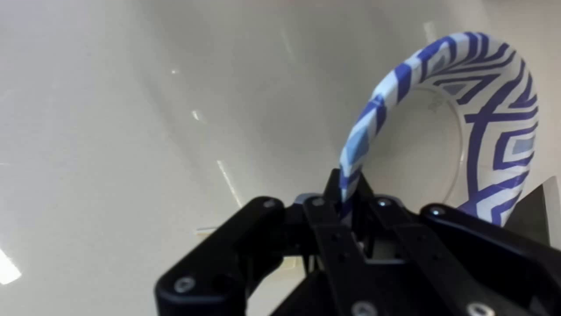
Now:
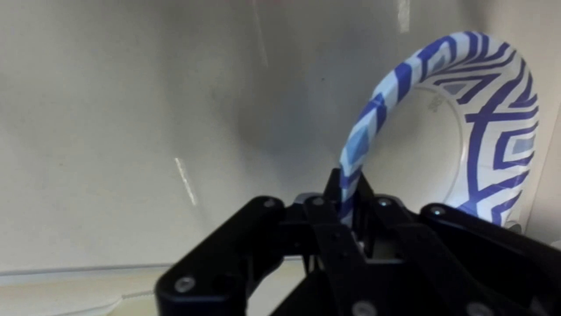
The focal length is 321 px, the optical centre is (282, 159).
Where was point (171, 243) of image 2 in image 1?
hidden
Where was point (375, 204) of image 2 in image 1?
on the gripper
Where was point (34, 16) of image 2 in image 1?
[263, 74]
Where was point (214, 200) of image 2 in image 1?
hidden
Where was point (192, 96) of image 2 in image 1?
[334, 107]
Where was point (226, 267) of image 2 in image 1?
on the gripper
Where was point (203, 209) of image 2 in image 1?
hidden
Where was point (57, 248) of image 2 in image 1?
hidden
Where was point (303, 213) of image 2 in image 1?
on the gripper
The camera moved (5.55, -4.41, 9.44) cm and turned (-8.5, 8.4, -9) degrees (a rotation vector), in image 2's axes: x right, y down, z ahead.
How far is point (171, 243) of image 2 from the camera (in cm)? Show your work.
Match in image 1: hidden, so can't triangulate
Estimated depth ≈ 18.0 cm
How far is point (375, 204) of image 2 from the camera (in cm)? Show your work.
Match in image 1: it moves with the camera, so can't triangulate
Estimated depth ≈ 12.7 cm
